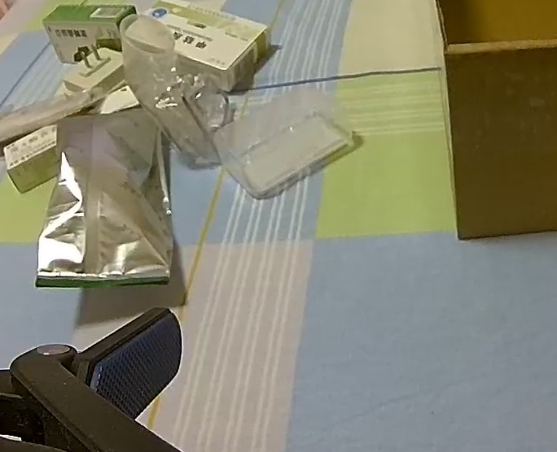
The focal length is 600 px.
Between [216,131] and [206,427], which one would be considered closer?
[206,427]

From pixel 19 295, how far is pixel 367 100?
0.30 metres

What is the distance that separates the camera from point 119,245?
1.210 ft

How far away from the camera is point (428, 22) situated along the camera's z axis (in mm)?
525

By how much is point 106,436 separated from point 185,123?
38.0cm

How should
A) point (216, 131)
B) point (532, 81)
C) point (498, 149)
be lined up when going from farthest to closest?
point (216, 131)
point (498, 149)
point (532, 81)

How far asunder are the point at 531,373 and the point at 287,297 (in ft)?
0.47

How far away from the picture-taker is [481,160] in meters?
0.30

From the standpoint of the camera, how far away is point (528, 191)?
315mm

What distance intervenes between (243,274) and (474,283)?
13.8 centimetres

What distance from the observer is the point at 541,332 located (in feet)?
0.97

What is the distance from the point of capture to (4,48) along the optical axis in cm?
70.8

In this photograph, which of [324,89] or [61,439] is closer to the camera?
[61,439]

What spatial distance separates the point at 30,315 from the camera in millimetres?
397

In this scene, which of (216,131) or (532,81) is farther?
(216,131)

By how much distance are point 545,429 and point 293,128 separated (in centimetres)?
28.7

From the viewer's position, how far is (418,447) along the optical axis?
0.28 metres

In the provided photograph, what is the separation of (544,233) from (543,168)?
5.4 cm

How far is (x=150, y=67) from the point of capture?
0.47 m

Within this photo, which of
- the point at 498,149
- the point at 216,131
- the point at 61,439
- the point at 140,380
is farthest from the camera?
the point at 216,131

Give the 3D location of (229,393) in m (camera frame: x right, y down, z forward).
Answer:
(-0.028, 0.090, 0.324)

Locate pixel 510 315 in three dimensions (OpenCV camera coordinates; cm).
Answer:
(12.1, 4.9, 30.9)

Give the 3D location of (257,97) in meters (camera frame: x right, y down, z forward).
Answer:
(-0.018, -0.105, 0.503)
